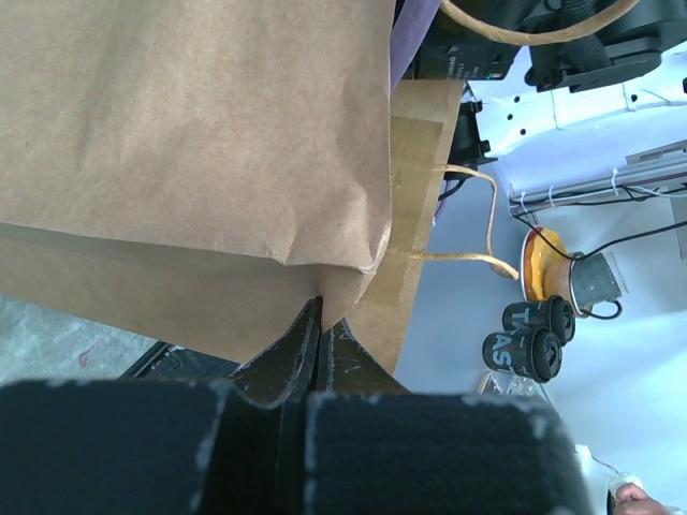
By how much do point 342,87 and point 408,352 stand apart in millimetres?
502

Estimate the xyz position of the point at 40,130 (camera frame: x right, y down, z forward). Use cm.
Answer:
(-10.5, -4.5, 14.4)

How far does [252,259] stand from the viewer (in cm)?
13.2

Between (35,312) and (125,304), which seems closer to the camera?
(125,304)

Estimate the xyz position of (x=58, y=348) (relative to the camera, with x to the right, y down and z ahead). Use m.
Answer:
(-0.216, 0.067, 0.316)

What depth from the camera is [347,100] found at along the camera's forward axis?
130mm

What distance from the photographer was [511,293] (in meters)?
0.81

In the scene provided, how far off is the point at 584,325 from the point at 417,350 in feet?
1.69

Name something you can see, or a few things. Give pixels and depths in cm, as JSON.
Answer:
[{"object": "paper bag", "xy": [192, 129], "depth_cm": 13.5}]

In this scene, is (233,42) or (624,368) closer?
(233,42)

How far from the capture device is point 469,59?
214 mm

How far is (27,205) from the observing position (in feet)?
0.45

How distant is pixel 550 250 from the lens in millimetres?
839

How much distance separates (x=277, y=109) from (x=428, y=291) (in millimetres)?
531

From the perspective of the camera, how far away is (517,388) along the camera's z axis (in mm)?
744

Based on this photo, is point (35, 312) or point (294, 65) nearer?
point (294, 65)

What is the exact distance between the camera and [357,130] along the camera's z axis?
12.8 cm

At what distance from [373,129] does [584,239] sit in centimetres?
86.7
